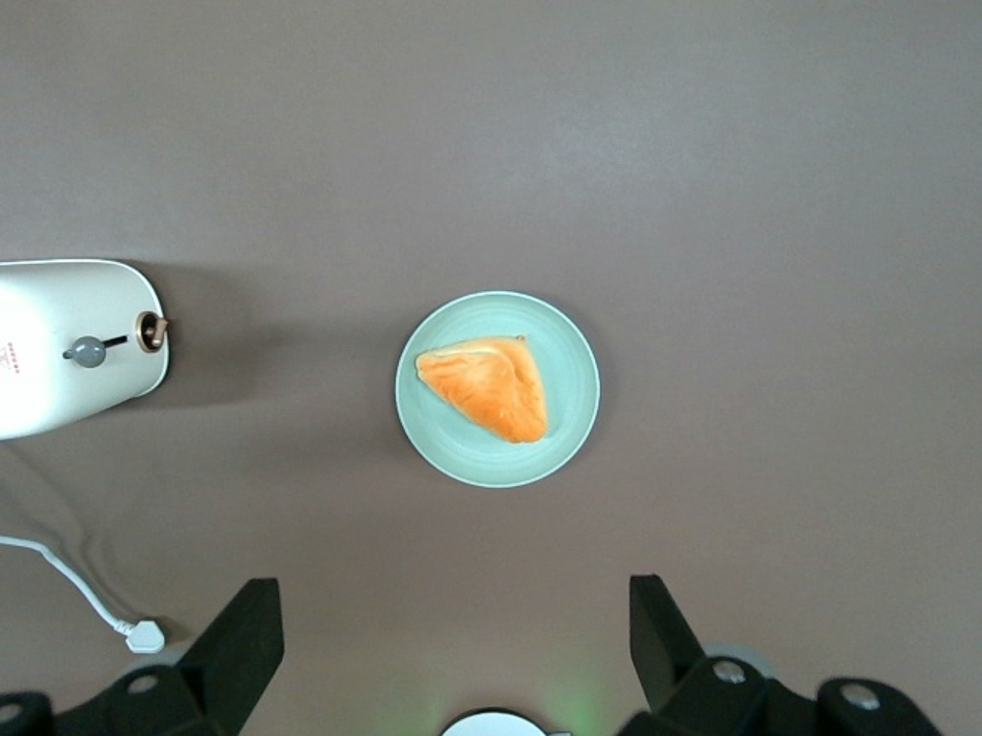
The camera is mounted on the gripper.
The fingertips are forty-four centimetres off the tabletop.
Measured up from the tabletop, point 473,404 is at four centimetres.
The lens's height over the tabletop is fifty-eight centimetres.
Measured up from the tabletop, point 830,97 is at zero centimetres.
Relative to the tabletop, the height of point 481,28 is zero centimetres.
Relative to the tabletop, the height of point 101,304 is nine centimetres.
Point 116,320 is eight centimetres above the tabletop.
